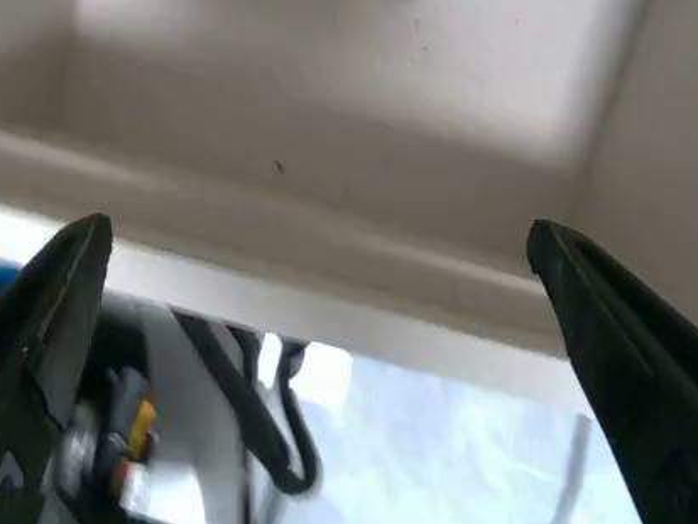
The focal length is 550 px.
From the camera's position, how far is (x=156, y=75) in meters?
0.323

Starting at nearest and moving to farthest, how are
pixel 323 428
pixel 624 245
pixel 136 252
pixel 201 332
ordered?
pixel 136 252
pixel 624 245
pixel 201 332
pixel 323 428

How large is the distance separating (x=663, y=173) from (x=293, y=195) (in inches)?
7.72

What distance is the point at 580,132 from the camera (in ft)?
1.183

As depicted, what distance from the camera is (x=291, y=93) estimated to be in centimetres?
33.9

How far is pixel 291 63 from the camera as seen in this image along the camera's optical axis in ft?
1.103

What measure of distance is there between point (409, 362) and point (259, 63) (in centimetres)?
22.2

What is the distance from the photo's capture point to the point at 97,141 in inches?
12.57

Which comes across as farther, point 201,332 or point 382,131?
point 201,332

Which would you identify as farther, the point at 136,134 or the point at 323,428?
the point at 323,428

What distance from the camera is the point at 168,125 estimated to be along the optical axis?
32.7 centimetres

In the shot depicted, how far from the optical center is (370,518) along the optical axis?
2.673 ft

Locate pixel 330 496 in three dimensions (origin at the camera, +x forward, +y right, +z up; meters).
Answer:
(0.794, -0.029, -0.333)

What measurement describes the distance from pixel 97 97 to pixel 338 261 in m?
0.206

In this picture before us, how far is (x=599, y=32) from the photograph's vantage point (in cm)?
35.5

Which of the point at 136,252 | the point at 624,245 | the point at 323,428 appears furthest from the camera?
the point at 323,428

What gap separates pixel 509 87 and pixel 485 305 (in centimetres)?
19.1

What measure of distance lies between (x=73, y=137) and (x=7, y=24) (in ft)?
0.287

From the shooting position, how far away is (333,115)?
1.128 feet

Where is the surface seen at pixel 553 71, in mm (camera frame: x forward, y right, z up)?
(359, 127, 120)

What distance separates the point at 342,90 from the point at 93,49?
0.153 metres

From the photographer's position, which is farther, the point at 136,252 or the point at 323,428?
the point at 323,428

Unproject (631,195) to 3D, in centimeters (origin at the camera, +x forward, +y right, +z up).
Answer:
(30.5, 14.6, 3.5)
